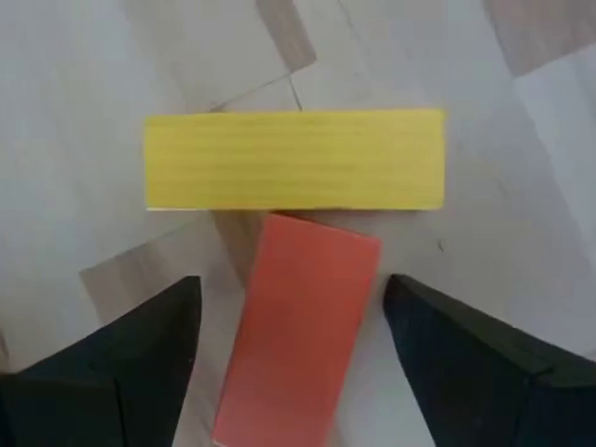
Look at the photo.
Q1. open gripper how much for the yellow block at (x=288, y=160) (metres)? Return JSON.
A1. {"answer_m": 0.021}

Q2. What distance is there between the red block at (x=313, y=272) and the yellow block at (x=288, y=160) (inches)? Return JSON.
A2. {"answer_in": 1.0}

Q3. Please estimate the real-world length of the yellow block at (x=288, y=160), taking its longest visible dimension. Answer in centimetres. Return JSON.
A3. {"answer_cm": 6.5}

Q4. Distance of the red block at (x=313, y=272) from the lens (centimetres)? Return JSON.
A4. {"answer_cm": 8.6}

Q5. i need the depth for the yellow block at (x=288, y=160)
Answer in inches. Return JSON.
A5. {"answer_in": 3.5}

